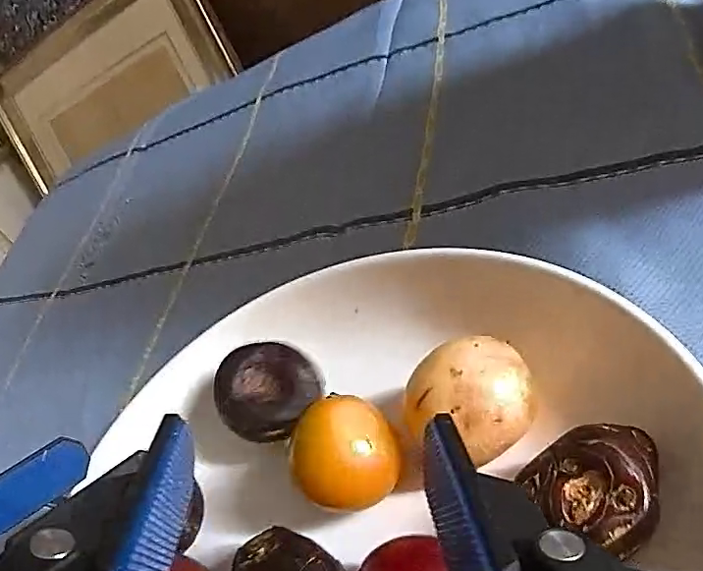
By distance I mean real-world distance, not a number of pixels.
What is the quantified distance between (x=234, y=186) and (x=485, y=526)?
0.350 metres

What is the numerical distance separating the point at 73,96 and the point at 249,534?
48.27 inches

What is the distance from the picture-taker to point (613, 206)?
23.9cm

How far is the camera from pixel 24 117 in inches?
48.81

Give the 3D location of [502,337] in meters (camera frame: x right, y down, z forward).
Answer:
(0.052, 0.018, 0.205)

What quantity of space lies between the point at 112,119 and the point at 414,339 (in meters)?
1.159

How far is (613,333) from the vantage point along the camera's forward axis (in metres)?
0.171

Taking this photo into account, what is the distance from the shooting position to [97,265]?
44.1 cm

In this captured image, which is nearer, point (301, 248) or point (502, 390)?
point (502, 390)

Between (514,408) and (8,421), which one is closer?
(514,408)

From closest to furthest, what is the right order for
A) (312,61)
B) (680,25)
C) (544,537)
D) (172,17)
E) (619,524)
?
(544,537), (619,524), (680,25), (312,61), (172,17)

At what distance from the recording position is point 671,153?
237mm

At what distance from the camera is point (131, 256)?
0.421 m

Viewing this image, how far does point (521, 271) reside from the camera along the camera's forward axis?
197mm

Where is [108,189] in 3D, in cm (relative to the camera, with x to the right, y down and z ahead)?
(-22.3, -8.9, 52.2)

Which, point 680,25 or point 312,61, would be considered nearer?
point 680,25

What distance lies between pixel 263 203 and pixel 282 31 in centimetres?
79.7

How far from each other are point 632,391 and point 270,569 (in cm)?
12.3

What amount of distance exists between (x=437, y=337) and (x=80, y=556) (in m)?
0.167

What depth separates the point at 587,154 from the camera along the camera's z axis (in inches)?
10.40

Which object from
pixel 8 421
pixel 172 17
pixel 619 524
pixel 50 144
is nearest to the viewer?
pixel 619 524

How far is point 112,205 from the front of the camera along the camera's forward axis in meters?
0.495

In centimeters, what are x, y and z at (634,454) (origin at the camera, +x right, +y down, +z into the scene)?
(7.7, 4.6, 14.7)
